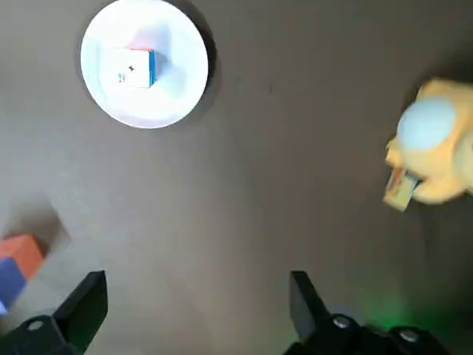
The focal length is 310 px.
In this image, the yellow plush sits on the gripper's right.
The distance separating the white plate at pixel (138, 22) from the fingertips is 40 centimeters.
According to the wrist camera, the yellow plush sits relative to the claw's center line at 5 centimeters up.
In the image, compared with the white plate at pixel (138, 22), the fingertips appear lower.
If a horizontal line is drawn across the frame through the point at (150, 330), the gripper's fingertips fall above it.
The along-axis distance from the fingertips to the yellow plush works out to 27 centimeters.
